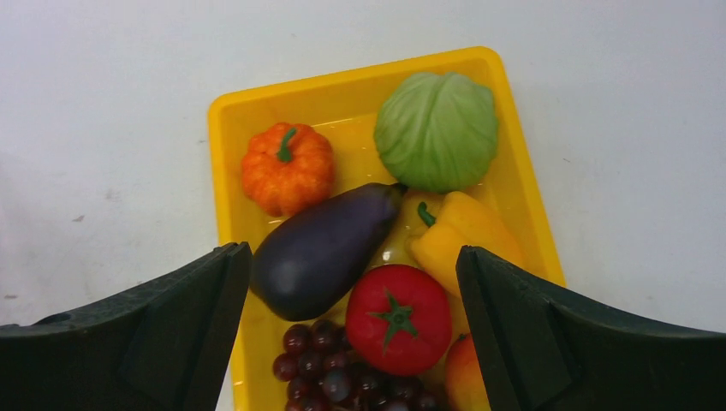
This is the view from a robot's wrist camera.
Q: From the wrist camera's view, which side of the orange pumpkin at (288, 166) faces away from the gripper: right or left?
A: left
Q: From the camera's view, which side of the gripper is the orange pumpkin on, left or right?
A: left
